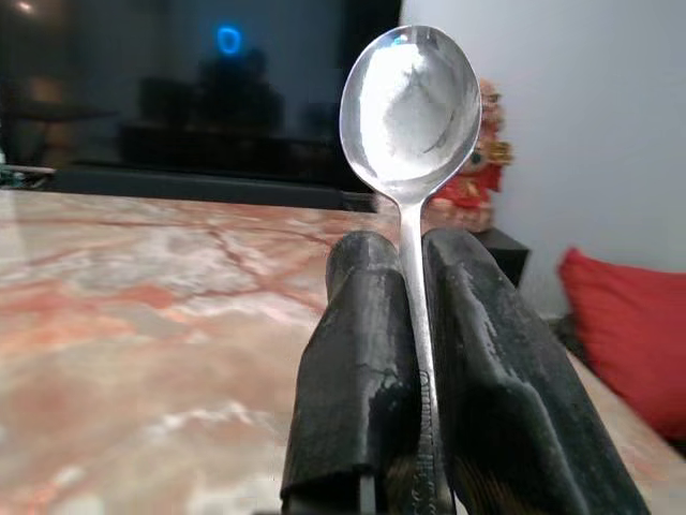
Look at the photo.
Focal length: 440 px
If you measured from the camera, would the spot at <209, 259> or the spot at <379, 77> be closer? the spot at <379, 77>
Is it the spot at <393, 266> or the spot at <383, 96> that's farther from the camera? the spot at <383, 96>
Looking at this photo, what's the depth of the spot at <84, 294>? 41.7 centimetres
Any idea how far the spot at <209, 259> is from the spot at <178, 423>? 27.6 centimetres
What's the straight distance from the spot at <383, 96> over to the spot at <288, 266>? 41.8 centimetres
